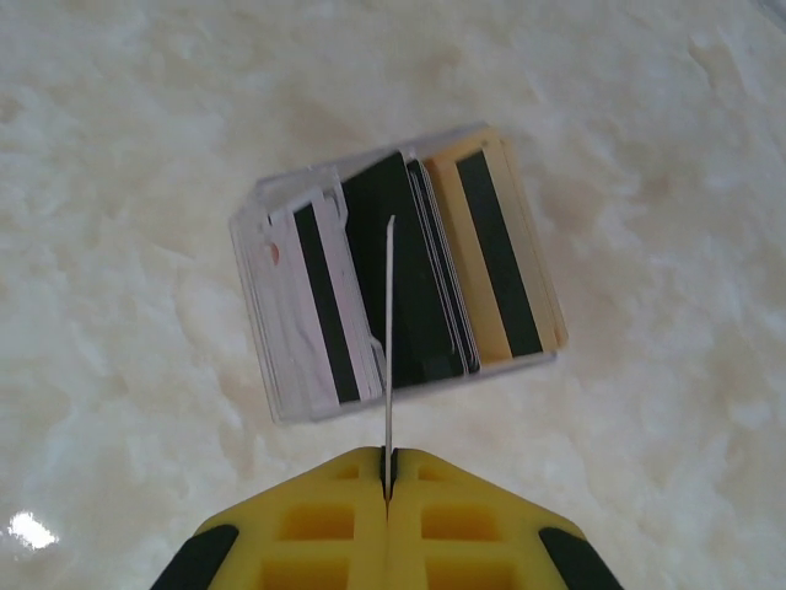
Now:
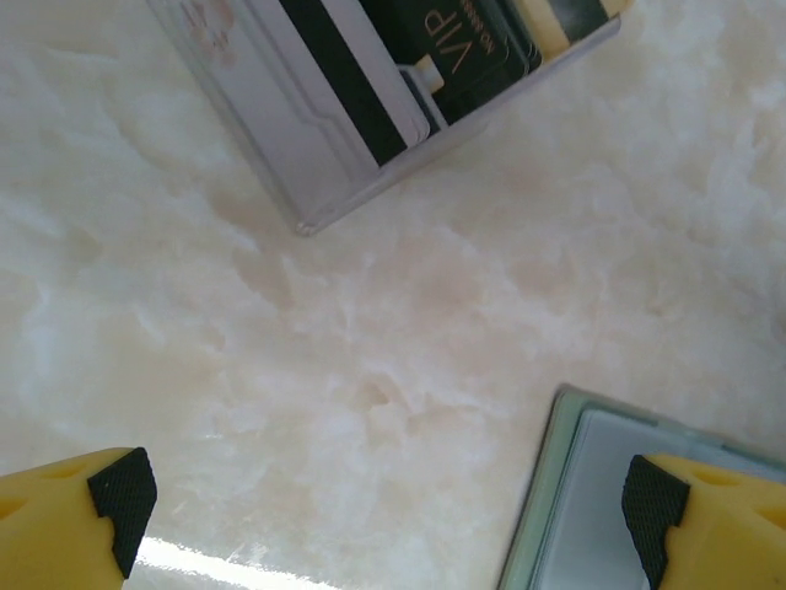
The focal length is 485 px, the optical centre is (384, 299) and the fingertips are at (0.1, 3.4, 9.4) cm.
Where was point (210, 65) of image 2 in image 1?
[256, 281]
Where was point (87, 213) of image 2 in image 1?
[129, 362]
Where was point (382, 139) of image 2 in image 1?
[345, 385]
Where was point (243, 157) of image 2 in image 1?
[256, 353]
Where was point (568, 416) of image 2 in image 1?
out of view
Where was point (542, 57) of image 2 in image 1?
[480, 363]
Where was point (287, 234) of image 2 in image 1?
[267, 419]
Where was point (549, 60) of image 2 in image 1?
[489, 365]
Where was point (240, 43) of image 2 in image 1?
[278, 275]
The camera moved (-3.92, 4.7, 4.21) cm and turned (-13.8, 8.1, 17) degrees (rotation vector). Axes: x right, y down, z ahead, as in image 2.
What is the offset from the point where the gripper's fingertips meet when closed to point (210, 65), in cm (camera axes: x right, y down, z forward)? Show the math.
Same point in image 1: (256, 281)
Lens distortion: small
Without the rotation = (256, 281) rotated by (13.8, -8.1, -17) degrees = (157, 211)
Shift in y = 211 - 65 = 146 px
Pixels from centre = 211 - 299 = -88 px
Depth = (focal length * move down - pixels from centre * move ahead) / shift = (485 * 4.7 - (-88) * 4.21) / 146 = (2279.5 - (-370.48)) / 146 = 2649.98 / 146 = 18.2 cm
Right of the camera = (x - centre x) * depth / focal length = (210 - 384) * 18.2 / 485 = -6.5 cm
Down from the camera = (y - centre y) * depth / focal length = (65 - 299) * 18.2 / 485 = -8.8 cm
Offset = (right, down, depth) - fingertips = (-6.5, -8.8, 18.2) - (0.1, 3.4, 9.4) = (-6.6, -12.2, 8.8) cm
Is that point where the fingertips would close? no
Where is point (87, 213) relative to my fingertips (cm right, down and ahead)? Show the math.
Same point in image 1: (129, 362)
Lens distortion: small
Without the rotation = (129, 362) rotated by (13.8, -8.1, -17) degrees = (57, 334)
Shift in y = 334 - 213 = 121 px
Pixels from centre = 334 - 299 = 35 px
Depth = (focal length * move down - pixels from centre * move ahead) / shift = (485 * 4.7 - 35 * 4.21) / 121 = (2279.5 - 147.35) / 121 = 2132.15 / 121 = 17.6 cm
Right of the camera = (x - centre x) * depth / focal length = (87 - 384) * 17.6 / 485 = -10.8 cm
Down from the camera = (y - centre y) * depth / focal length = (213 - 299) * 17.6 / 485 = -3.1 cm
Offset = (right, down, depth) - fingertips = (-10.8, -3.1, 17.6) - (0.1, 3.4, 9.4) = (-10.9, -6.5, 8.2) cm
Is that point where the fingertips would close? no
